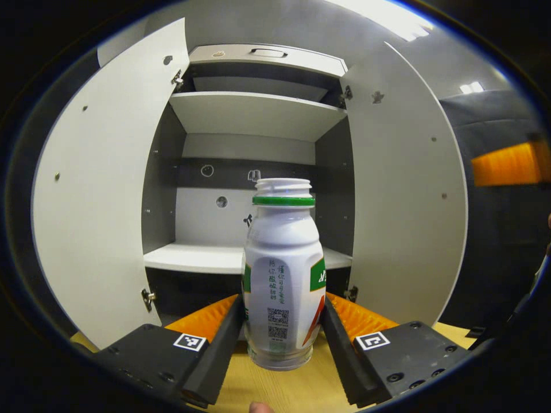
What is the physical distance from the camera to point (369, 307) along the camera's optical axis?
29.4 centimetres

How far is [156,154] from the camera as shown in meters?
0.362

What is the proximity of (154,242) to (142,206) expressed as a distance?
126mm

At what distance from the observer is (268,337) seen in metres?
0.098

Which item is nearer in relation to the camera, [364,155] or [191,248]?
[364,155]

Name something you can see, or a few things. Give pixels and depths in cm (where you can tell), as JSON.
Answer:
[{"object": "wooden table", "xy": [281, 393]}, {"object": "white bottle", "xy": [283, 269], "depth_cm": 9.3}, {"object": "cabinet", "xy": [253, 115], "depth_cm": 49.5}]

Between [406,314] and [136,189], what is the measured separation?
55.1 cm

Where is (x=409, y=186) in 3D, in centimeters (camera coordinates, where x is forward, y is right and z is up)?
(24.2, 22.0, 3.9)

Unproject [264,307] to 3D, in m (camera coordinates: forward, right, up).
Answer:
(0.097, -0.007, -0.070)

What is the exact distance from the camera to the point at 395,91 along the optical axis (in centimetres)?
23.2

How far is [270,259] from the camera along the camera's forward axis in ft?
0.308

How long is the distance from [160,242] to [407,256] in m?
0.574

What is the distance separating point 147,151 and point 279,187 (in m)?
0.353

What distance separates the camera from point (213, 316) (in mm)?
98

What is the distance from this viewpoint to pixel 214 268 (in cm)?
33.9

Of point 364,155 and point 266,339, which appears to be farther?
point 364,155

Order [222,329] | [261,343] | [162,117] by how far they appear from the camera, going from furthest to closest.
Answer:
[162,117] > [261,343] > [222,329]

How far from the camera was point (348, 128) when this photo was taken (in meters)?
0.446
